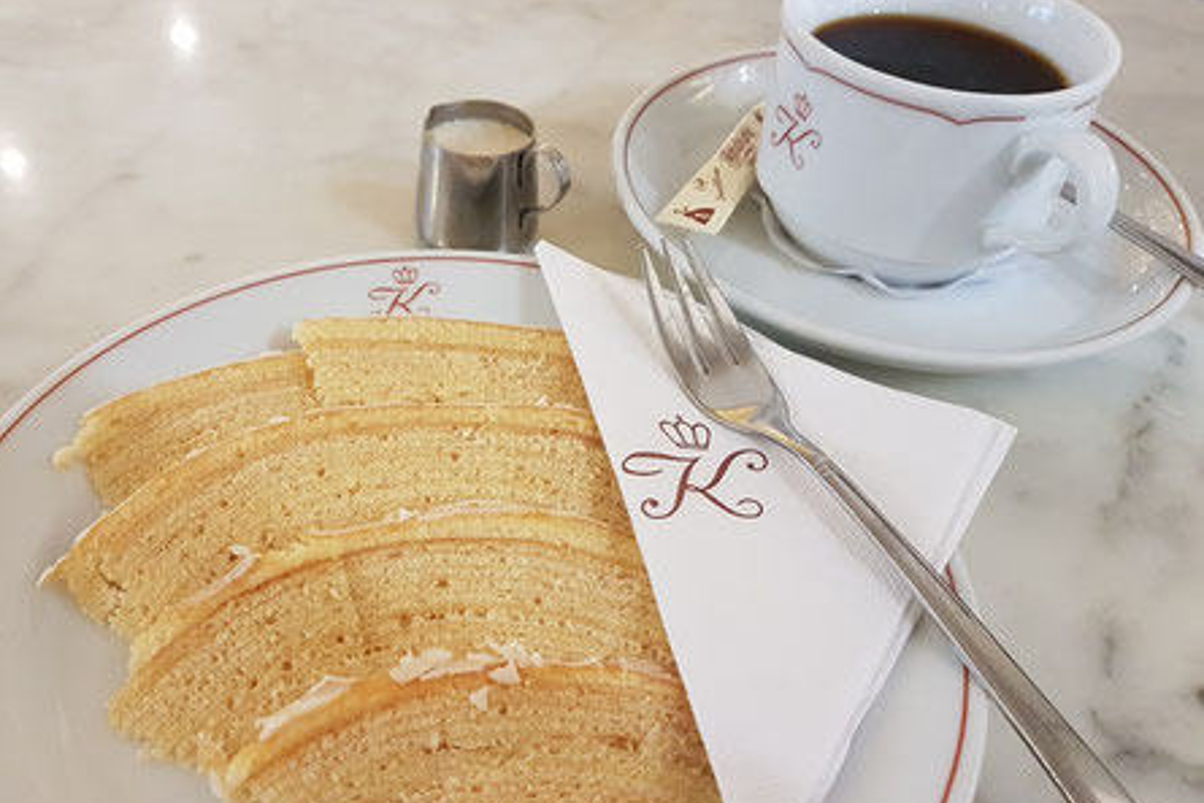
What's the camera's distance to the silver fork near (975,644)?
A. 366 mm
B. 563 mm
A
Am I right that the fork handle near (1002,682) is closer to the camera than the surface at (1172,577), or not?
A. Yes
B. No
A
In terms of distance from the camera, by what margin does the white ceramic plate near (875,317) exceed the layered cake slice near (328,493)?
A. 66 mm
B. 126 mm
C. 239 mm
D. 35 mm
A
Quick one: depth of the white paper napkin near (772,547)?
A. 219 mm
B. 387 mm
B
